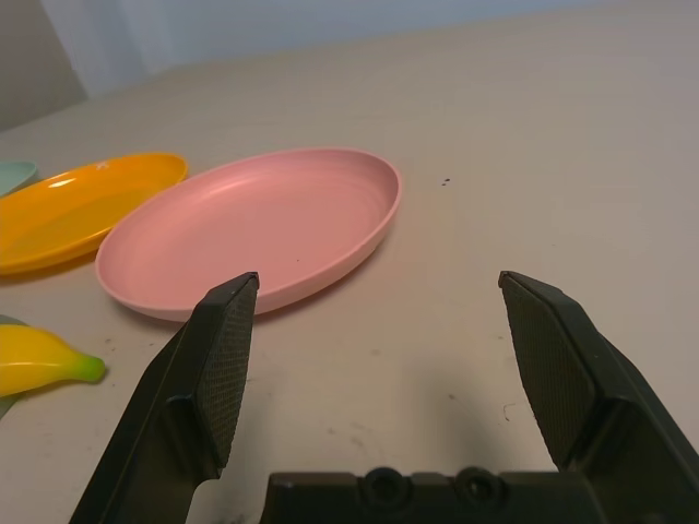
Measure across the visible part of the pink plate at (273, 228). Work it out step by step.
Actual size: about 18.0 cm
Endpoints: (101, 283), (401, 189)
Size in pixels = sqrt((401 - 101)^2 + (283 - 189)^2) = 314 px
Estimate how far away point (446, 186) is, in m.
0.306
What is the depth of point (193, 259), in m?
0.276
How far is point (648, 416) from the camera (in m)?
0.071
